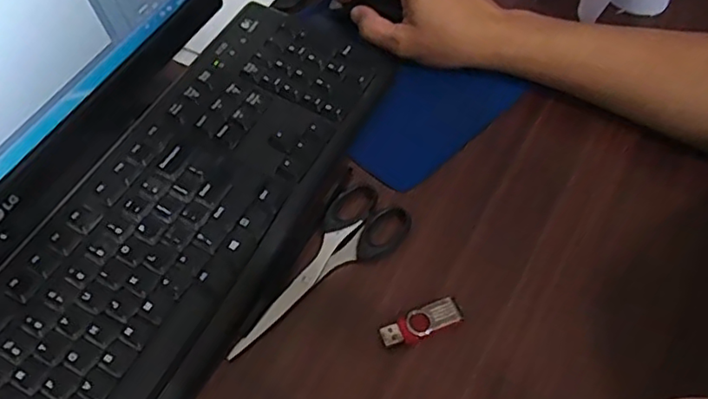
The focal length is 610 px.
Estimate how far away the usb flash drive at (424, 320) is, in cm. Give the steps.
Opposite edges: (382, 341), (457, 306)
Actual size across the line of sight ≈ 5.3 cm
Apparent size = sqrt((457 - 382)^2 + (341 - 306)^2) = 83 px
Depth = focal length * actual size / apparent size = 610 * 5.3 / 83 = 39.0 cm
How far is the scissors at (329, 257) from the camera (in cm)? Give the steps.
Opposite edges: (226, 356), (407, 233)
Actual size across the line of sight ≈ 15.0 cm
Apparent size = sqrt((407 - 226)^2 + (356 - 233)^2) = 219 px
Depth = focal length * actual size / apparent size = 610 * 15.0 / 219 = 41.8 cm
